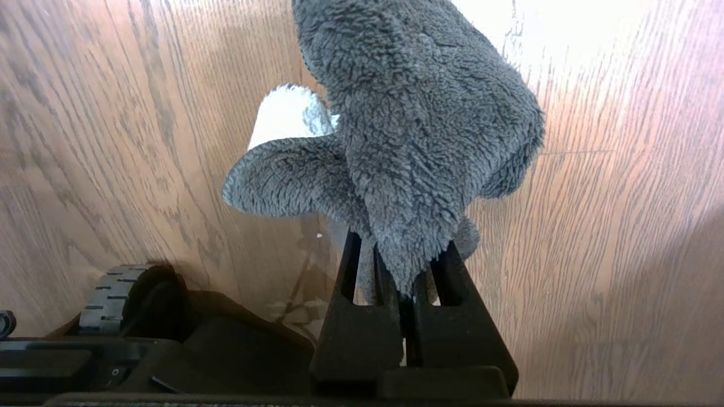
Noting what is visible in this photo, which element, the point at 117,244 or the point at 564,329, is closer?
the point at 117,244

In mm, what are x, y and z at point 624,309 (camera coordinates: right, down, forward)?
(414, 170, 550)

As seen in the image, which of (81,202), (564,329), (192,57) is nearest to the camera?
(192,57)

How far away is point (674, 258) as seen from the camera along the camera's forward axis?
0.518 meters

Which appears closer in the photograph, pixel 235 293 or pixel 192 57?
pixel 192 57

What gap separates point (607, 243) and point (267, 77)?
1.658ft

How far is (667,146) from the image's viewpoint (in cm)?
45.1

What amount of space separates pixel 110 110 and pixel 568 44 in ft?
1.752

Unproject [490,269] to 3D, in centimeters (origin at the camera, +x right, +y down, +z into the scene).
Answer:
(18.8, 9.9, 51.4)

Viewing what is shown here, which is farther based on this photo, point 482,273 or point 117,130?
point 482,273

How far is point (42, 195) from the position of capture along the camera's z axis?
462mm

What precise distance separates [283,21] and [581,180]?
41.4 cm

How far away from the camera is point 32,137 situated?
43.1 cm

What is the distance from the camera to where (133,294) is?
428 mm

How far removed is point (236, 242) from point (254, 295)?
8.9 cm

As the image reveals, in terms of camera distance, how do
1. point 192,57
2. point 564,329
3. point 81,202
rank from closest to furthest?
point 192,57
point 81,202
point 564,329

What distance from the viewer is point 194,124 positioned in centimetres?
43.4

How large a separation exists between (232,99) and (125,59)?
0.400ft

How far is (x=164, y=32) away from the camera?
1.299 ft

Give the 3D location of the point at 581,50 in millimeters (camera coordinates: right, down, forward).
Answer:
(254, -169, 406)

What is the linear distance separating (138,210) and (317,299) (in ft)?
0.883

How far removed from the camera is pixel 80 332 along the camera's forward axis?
0.409m

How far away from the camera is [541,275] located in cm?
52.0
